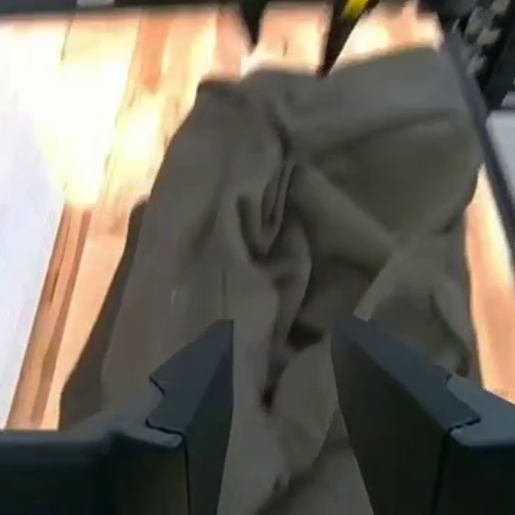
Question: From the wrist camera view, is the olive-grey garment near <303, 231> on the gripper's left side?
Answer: No.

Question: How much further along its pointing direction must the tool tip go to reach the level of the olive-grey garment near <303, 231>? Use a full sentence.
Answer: In the pointing direction, the distance still to close between the jaws and the olive-grey garment near <303, 231> is 0.25 metres.

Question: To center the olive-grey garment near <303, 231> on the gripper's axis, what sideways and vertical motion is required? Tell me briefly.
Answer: Shift 0.03 metres right and 0.05 metres down.

